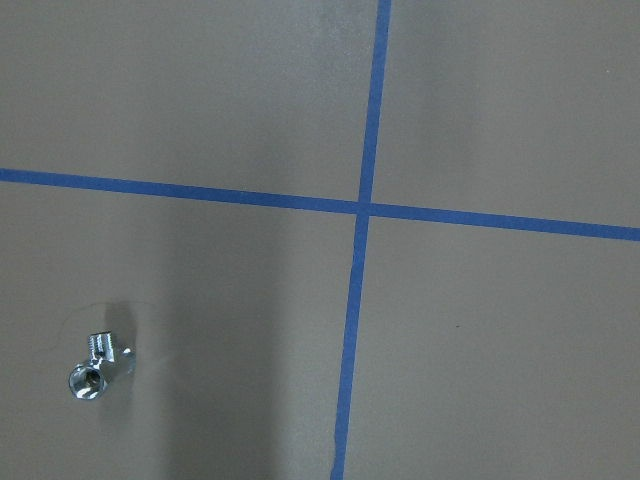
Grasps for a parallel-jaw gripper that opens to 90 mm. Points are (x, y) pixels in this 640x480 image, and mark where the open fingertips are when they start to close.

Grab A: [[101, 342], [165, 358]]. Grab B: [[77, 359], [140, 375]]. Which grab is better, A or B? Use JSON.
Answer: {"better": "B", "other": "slips"}

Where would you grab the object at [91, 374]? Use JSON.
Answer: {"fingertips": [[61, 366], [154, 363]]}

